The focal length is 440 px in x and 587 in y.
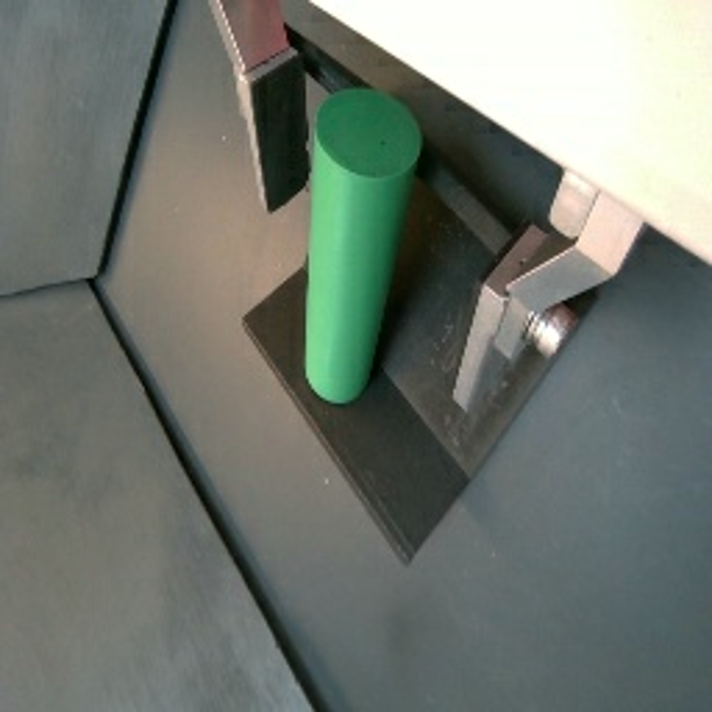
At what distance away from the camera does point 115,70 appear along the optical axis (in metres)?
0.29

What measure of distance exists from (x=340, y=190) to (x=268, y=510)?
19.2 cm

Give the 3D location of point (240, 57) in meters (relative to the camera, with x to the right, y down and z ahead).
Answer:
(-0.033, -0.070, 0.133)

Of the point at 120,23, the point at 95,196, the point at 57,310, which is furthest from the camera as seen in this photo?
the point at 57,310

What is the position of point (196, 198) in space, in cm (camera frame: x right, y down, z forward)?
(-10.2, -7.9, 29.0)

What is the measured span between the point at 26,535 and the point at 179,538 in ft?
0.35

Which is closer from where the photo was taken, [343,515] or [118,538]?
[343,515]

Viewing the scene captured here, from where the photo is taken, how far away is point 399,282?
205 millimetres

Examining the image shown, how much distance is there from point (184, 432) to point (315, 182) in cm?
22.9

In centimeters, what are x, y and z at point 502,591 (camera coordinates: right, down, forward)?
(7.0, 8.1, 19.7)

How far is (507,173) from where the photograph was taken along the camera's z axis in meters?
0.18

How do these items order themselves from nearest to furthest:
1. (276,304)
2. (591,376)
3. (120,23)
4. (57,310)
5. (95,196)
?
(591,376) < (276,304) < (120,23) < (95,196) < (57,310)

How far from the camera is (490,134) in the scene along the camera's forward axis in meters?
0.18

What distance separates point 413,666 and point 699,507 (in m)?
0.14

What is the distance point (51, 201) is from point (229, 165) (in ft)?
0.54

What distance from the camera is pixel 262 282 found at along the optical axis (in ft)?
0.86

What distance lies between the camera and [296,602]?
0.27 meters

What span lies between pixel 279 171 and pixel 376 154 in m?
0.05

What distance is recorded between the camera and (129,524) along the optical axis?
0.963 ft

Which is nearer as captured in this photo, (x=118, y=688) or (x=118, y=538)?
(x=118, y=688)

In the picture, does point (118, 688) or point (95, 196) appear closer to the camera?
point (118, 688)

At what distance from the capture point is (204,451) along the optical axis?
30.6 centimetres

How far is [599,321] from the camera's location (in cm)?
16.7
